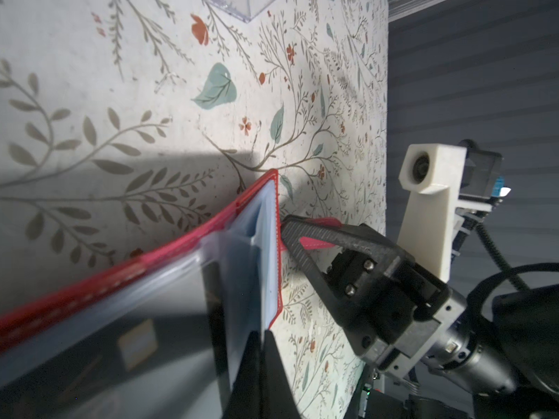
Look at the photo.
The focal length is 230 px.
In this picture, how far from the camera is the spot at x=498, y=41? about 53.4 cm
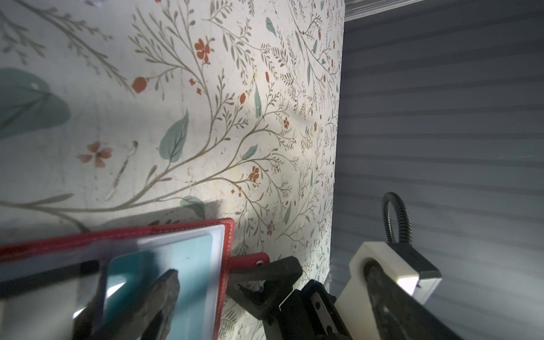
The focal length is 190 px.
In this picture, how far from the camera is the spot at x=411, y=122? about 50.7 cm
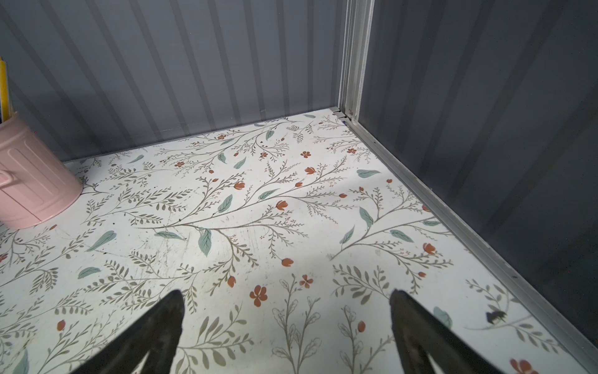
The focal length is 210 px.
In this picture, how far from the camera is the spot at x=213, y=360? about 16.4 cm
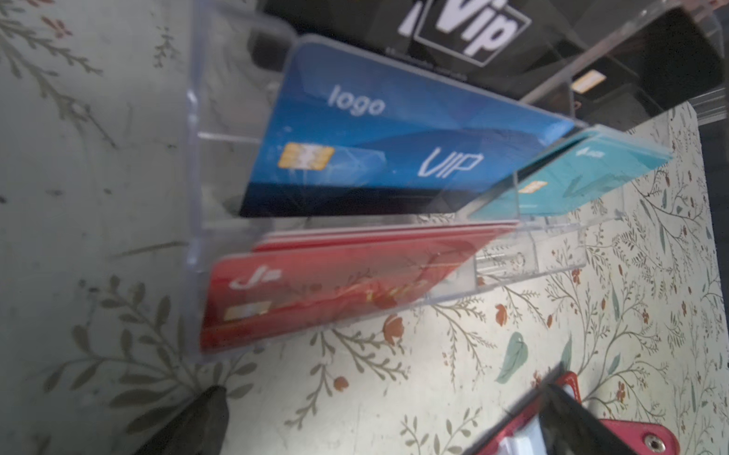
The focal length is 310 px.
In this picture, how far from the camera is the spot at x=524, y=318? about 19.0 cm
